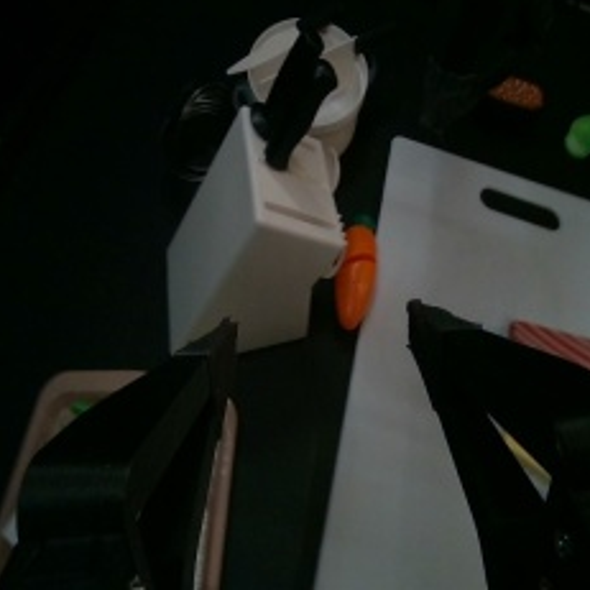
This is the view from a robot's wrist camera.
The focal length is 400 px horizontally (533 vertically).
Operator: How wide must the gripper open to fit around the carrot? Answer in centimeters.
Robot: For the carrot, the width is 3.2 centimeters.
Operator: Along the viewing direction, how far away is the carrot? Answer in centimeters.
Robot: The carrot appears at a camera distance of 33.5 centimeters.
